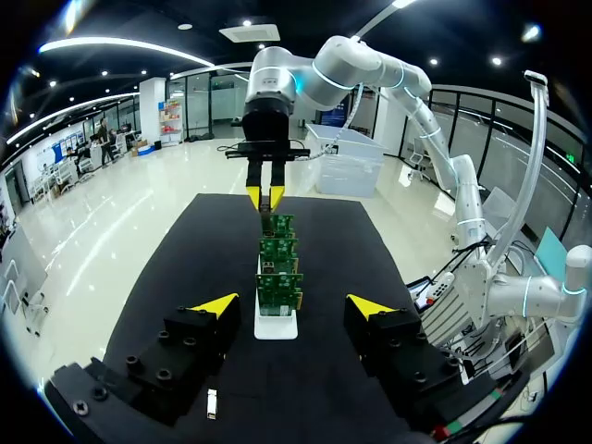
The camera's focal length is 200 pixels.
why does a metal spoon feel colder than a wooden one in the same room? metal conducts heat away from your hand faster than wood does.
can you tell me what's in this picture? a white robot arm reaches down over green circuit boards in a white holder on a black table, with a gripper's jaws in the foreground and a bright office-like space behind.
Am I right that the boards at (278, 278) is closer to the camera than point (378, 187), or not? Yes.
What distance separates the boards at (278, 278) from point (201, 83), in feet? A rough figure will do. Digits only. 21
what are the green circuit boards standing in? a white holder on the black table
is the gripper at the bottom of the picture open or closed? it's open, with a wide gap between its two yellow-tipped jaws.
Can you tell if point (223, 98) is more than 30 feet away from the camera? No.
